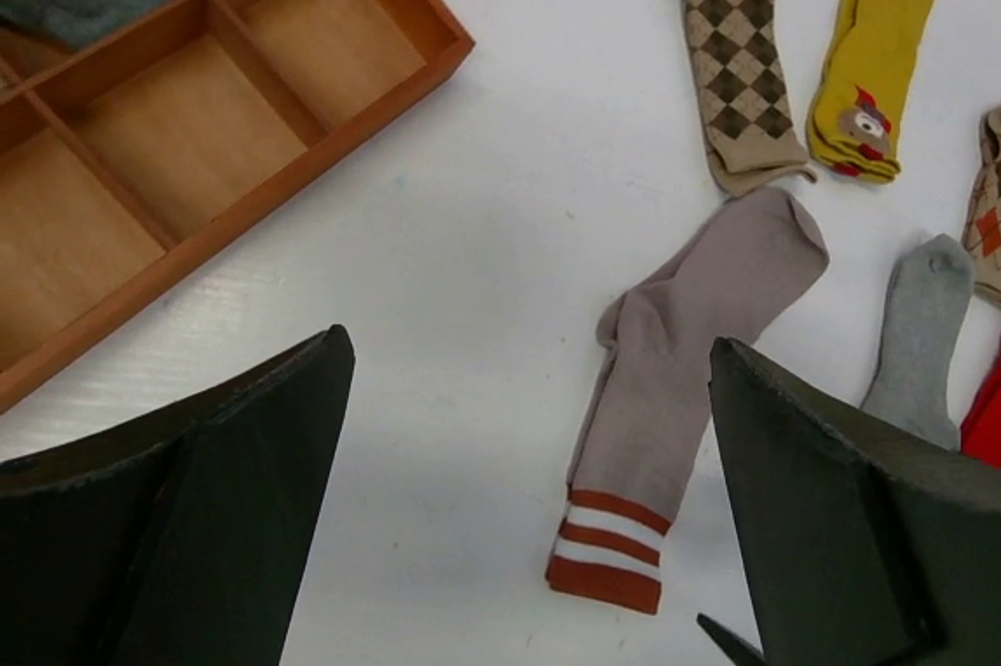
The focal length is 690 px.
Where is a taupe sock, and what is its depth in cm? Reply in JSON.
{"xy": [757, 255], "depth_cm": 45.8}
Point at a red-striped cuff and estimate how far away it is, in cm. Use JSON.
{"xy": [611, 537], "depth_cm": 39.4}
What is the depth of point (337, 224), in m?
0.356
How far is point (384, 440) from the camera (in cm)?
35.3
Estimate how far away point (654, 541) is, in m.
0.409
